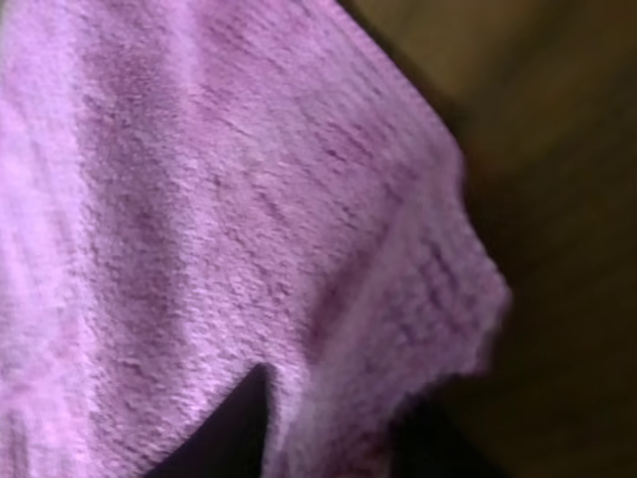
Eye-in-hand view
Query: hey which is further back, point (x=51, y=340) or point (x=445, y=365)
Return JSON.
Result: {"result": "point (x=51, y=340)"}
Query: the camera and point (x=21, y=268) less than 40cm apart? Return JSON.
Result: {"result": true}
Query: Tell me how far into the scene point (x=368, y=31) sits, measured from the camera. Give it in cm. Return JSON.
Result: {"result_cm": 9.2}
Query: the depth at point (x=573, y=79) (cm)? Return JSON.
Result: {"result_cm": 6.9}
Query: How far away does point (x=337, y=288) sit from the point where this was shot (cm)? Return JSON.
Result: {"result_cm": 9.9}
